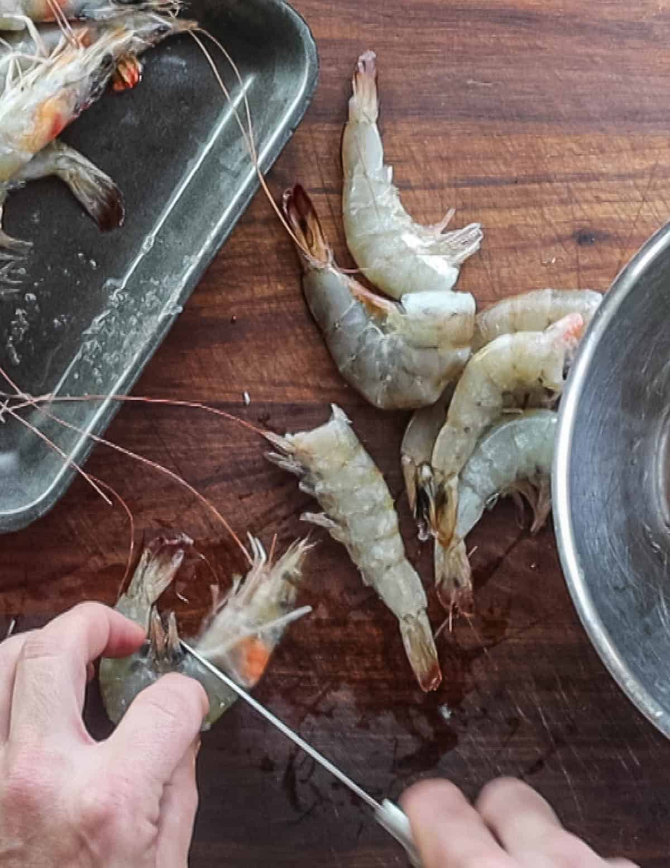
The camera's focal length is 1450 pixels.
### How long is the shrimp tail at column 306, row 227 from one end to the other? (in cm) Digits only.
2.8

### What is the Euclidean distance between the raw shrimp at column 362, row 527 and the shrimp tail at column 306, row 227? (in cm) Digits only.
10.1

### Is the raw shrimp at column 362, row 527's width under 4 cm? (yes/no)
yes

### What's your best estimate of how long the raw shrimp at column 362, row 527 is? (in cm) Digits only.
9.2

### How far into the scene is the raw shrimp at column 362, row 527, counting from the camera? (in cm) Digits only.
47.7

